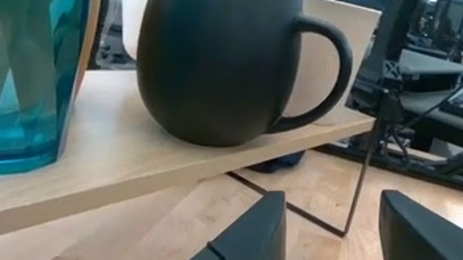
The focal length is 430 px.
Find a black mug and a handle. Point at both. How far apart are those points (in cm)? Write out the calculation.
Black mug: at (226, 21), depth ≈ 23.5 cm
Handle: at (308, 25), depth ≈ 26.0 cm
Gap across the image ≈ 4.6 cm
Depth gap = 26.0 - 23.5 = 2.5 cm
Total distance = √(gap across the image² + depth gap²) = √(4.6² + 2.5²) = 5.2 cm
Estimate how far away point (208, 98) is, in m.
0.249
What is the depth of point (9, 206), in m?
0.174
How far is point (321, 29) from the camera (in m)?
0.260
